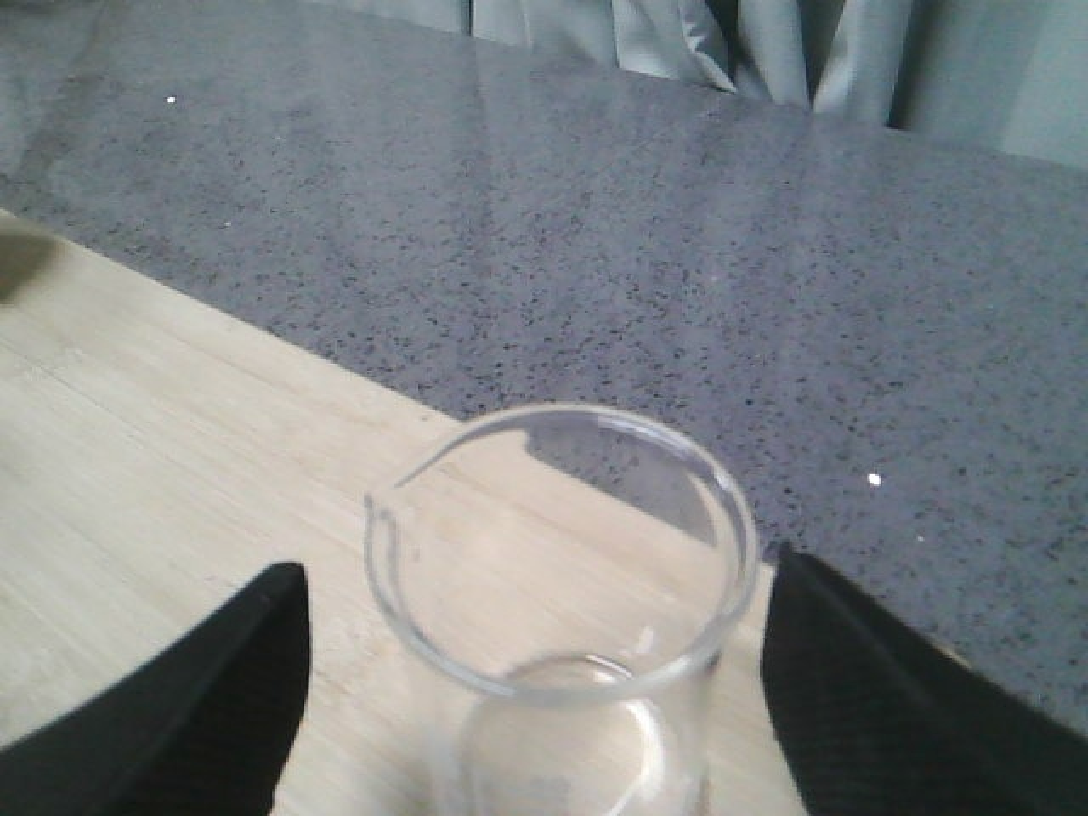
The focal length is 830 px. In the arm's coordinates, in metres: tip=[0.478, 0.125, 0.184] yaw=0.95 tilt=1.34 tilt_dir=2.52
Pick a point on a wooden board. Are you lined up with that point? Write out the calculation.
Wooden board: at (182, 451)
Where the gripper would land if it went straight down: (560, 784)
Error right in the image ≈ -0.091 m
Error up in the image ≈ 0.088 m
Image right, in the arm's axes = (cos(yaw), sin(yaw)) = (cos(0.95), sin(0.95)) = (0.582, 0.813)
Image up, in the arm's axes = (-sin(yaw), cos(yaw)) = (-0.813, 0.582)
Move = error right × image right + error up × image up = -0.091 × (0.582, 0.813) + 0.088 × (-0.813, 0.582) = (-0.125, -0.023) m
New position = tip + move = (0.478, 0.125) + (-0.125, -0.023) = (0.353, 0.102) m
Distance to move = √((-0.125)² + (-0.023)²) = 0.127 m
Lined up (within 0.02 m)? 0.127 ≥ 0.02, so no
